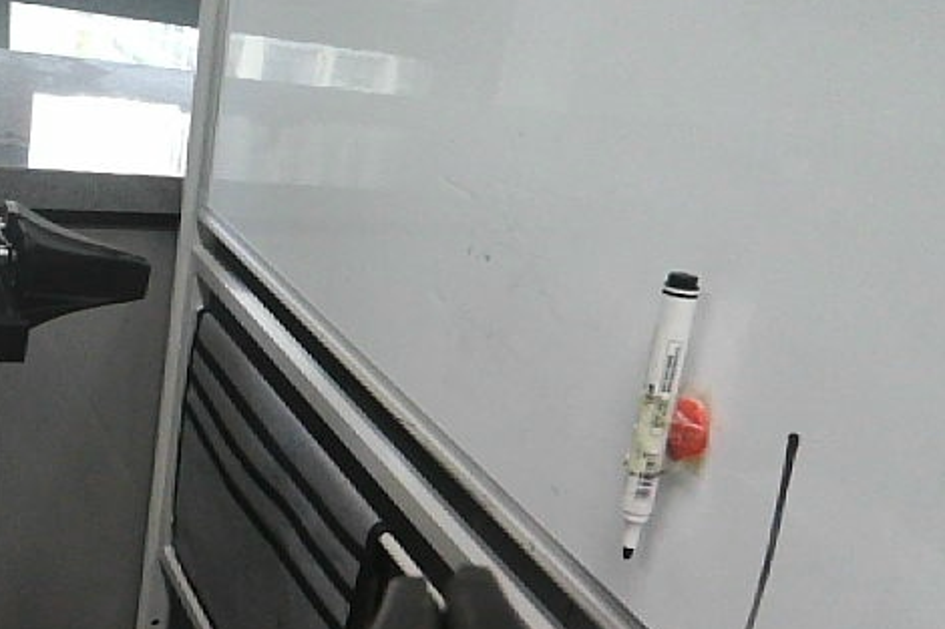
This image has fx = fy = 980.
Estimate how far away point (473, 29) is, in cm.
57.8
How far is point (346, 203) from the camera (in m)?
0.72
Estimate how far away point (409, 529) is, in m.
0.67
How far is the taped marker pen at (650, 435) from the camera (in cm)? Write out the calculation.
Actual size ≈ 13.9 cm
Endpoints: (625, 557), (684, 274)
Size in pixels = √((684 - 625)² + (557 - 274)²) = 289 px
Depth = focal length × actual size / size in pixels = 980 × 13.9 / 289 = 47.1 cm
